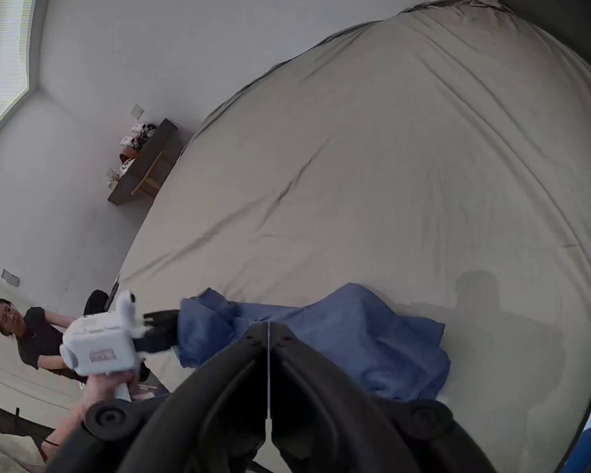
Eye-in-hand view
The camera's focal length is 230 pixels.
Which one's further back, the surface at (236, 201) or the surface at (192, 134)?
the surface at (192, 134)
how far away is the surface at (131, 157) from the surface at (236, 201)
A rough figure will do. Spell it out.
one hundred forty-five centimetres
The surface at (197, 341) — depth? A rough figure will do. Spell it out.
twenty-eight centimetres
